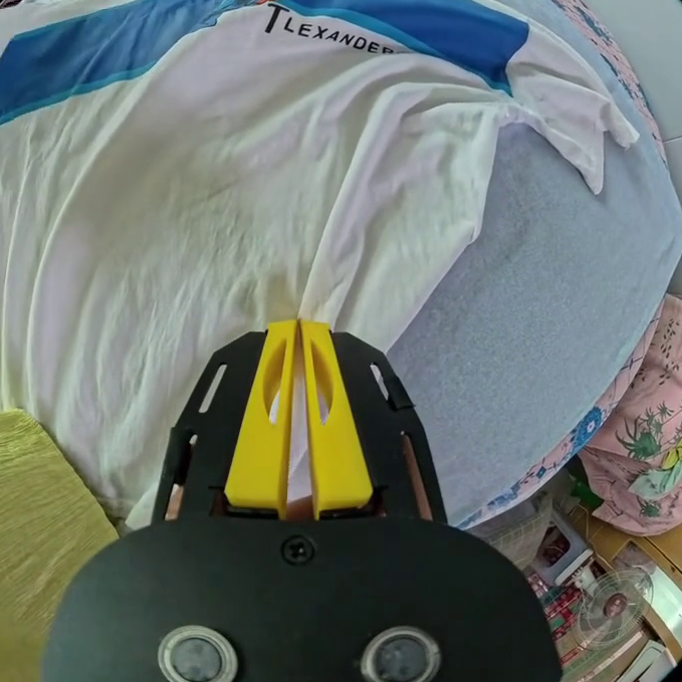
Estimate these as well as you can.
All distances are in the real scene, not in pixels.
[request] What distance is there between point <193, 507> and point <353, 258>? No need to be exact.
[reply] As the crow flies, point <193, 507> to point <353, 258> is 19 cm.
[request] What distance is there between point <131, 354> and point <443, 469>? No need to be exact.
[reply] As the crow flies, point <131, 354> to point <443, 469> is 31 cm.
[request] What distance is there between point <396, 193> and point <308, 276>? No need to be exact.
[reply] As the crow flies, point <396, 193> to point <308, 276> is 10 cm.
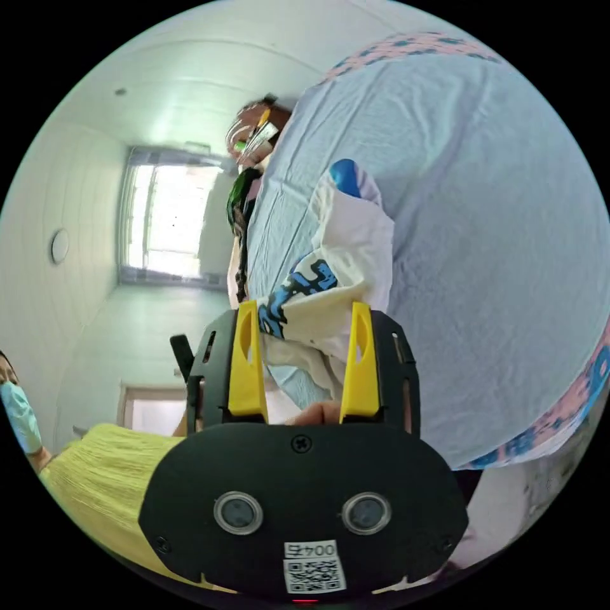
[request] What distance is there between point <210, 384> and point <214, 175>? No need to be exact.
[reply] As the crow flies, point <210, 384> to point <214, 175> is 428 cm.
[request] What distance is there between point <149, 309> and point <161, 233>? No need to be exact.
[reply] As the crow flies, point <149, 309> to point <161, 233> is 170 cm.
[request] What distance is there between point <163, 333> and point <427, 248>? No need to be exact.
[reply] As the crow flies, point <163, 333> to point <427, 248> is 365 cm.
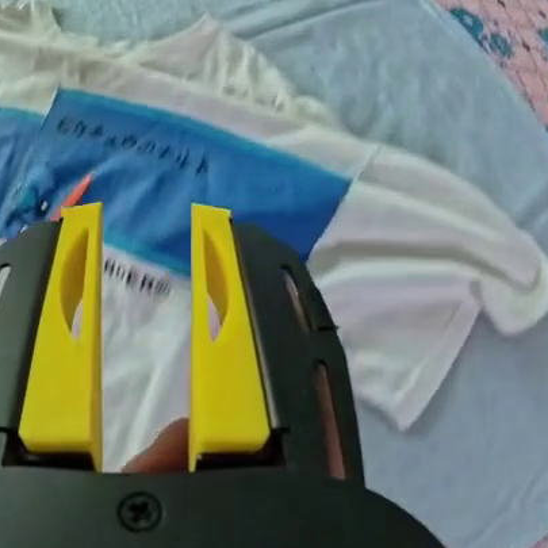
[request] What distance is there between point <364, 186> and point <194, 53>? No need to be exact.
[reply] As the crow flies, point <364, 186> to point <194, 53> is 24 cm.
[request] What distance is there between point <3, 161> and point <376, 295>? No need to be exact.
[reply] As the crow flies, point <3, 161> to point <376, 295> is 41 cm.
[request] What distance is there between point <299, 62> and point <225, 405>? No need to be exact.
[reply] As the crow flies, point <299, 62> to point <225, 405> is 41 cm.
